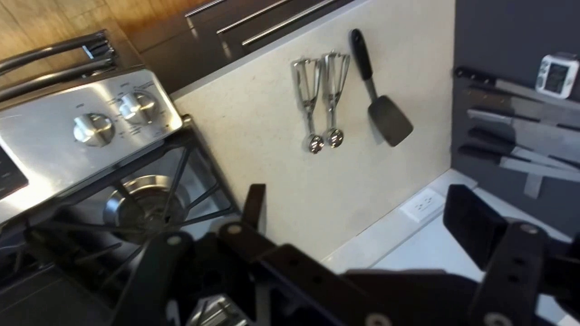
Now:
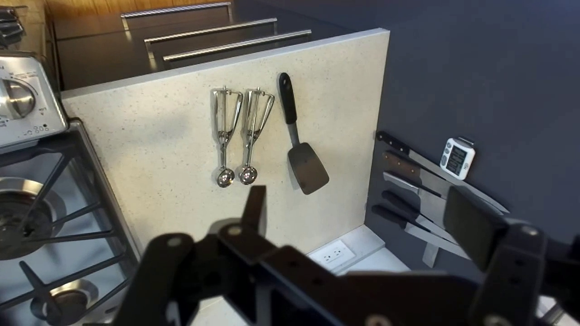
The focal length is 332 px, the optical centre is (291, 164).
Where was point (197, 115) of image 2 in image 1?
[282, 90]
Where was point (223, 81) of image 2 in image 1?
[300, 52]
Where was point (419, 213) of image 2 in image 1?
[515, 145]
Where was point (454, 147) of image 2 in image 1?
[552, 65]
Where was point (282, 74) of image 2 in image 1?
[354, 31]
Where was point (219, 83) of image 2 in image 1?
[297, 55]
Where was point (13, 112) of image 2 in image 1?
[145, 119]
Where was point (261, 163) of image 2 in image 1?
[344, 124]
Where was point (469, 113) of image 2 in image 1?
[567, 24]
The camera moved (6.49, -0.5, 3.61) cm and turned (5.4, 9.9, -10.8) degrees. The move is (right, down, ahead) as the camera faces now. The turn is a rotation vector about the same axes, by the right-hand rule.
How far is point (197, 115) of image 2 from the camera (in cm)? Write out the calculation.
Match in image 1: (282, 90)
Lens distortion: small
With the camera's turn undone = (282, 90) rotated by (-5.4, -9.9, 10.8) degrees = (236, 115)
Shift in x = 236 − 197 = 39 px
Pixels from centre = 236 − 291 = -55 px
Depth = (focal length × move right − pixels from centre × move ahead) ÷ shift = (332 × 6.49 − (-55) × 3.61) ÷ 39 = (2154.68 − (-198.55)) ÷ 39 = 2353.23 ÷ 39 = 60.3 cm
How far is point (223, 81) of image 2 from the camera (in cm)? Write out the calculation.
Match in image 1: (300, 52)
Lens distortion: small
With the camera's turn undone = (300, 52) rotated by (-5.4, -9.9, 10.8) degrees = (261, 84)
Shift in x = 261 − 223 = 38 px
Pixels from centre = 261 − 291 = -30 px
Depth = (focal length × move right − pixels from centre × move ahead) ÷ shift = (332 × 6.49 − (-30) × 3.61) ÷ 38 = (2154.68 − (-108.3)) ÷ 38 = 2262.98 ÷ 38 = 59.6 cm
